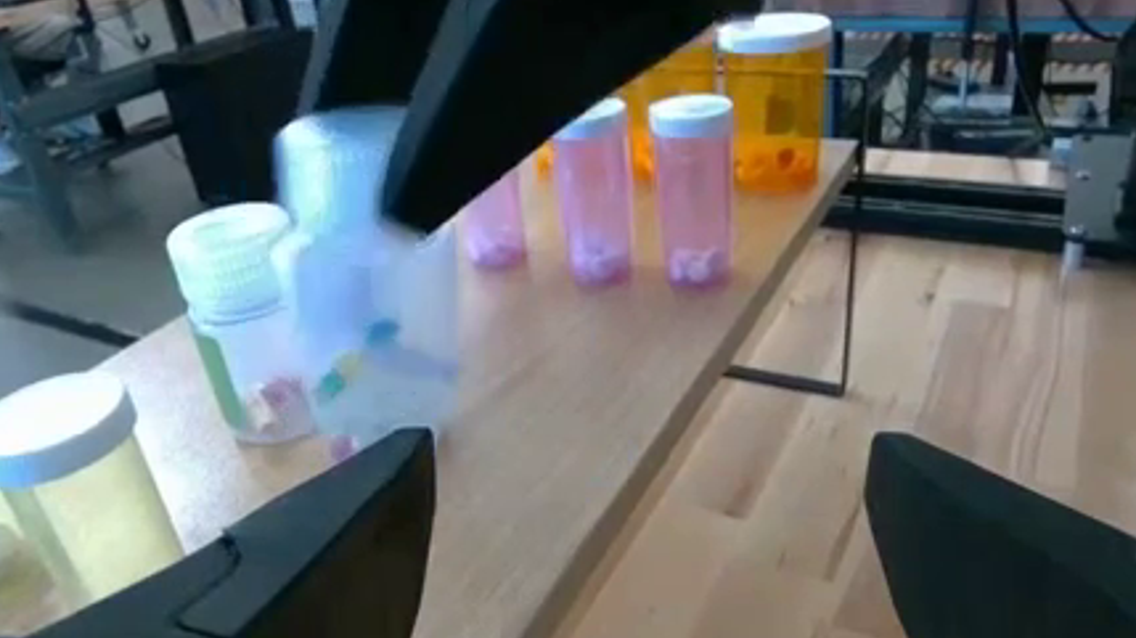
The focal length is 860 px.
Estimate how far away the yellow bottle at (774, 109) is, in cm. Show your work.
Real size ~ 7.2 cm
Endpoints: (774, 14), (774, 191)
Size in pixels = 191 - 14 = 177 px
Depth = focal length * real size / size in pixels = 860 * 7.2 / 177 = 35.0 cm
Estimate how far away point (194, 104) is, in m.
3.171
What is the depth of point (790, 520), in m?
0.399
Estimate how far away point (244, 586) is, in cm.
6.5
